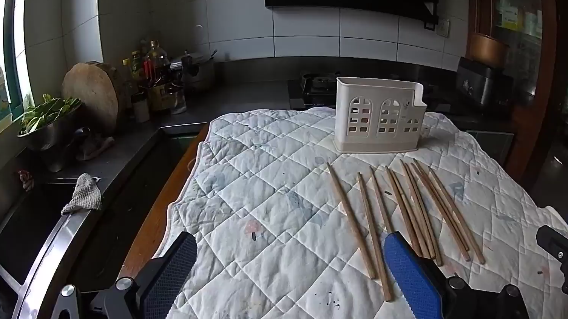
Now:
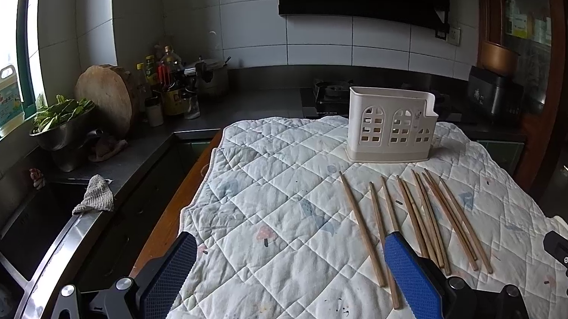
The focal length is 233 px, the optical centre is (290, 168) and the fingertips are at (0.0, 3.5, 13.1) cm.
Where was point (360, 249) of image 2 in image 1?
[350, 241]
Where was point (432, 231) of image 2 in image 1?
[422, 221]
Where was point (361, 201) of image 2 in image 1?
[349, 192]
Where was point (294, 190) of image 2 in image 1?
[281, 183]
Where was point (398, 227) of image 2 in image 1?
[388, 218]
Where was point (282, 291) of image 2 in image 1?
[271, 285]
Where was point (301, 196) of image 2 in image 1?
[288, 188]
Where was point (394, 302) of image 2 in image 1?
[385, 294]
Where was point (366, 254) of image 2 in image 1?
[356, 246]
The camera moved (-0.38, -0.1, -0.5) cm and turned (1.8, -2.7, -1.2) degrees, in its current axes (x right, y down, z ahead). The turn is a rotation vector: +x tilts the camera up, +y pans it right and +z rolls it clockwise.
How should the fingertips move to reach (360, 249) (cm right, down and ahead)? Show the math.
Match in image 1: (350, 241)
Lens distortion: small
Without the rotation = (350, 241) rotated by (-1.8, 2.7, 1.2) degrees = (361, 252)
Parallax in y = 252 - 249 = 3 px, too small to triangulate
Estimated depth ~ 28.3 cm
Right of the camera ~ 9.3 cm
Down from the camera ~ 10.6 cm
From the fingertips = (right, down, depth) - fingertips = (9.3, 10.6, 28.3) - (0.0, 3.5, 13.1) = (9.3, 7.1, 15.2) cm
Between the fingers? no
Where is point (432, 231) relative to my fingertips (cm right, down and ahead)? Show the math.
Match in image 1: (422, 221)
Lens distortion: too large to triangulate
Estimated depth ~ 28.6 cm
Right of the camera ~ 20.8 cm
Down from the camera ~ 9.2 cm
From the fingertips = (right, down, depth) - fingertips = (20.8, 9.2, 28.6) - (0.0, 3.5, 13.1) = (20.8, 5.7, 15.5) cm
Between the fingers? no
